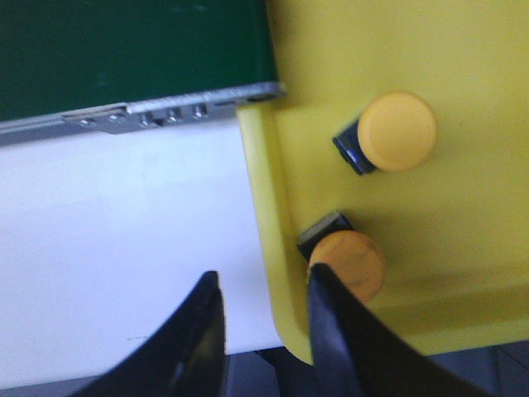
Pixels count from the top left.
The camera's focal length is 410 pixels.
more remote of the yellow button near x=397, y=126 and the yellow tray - the yellow tray
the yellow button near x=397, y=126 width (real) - 3.7 centimetres
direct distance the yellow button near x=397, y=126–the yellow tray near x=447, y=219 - 10.8 centimetres
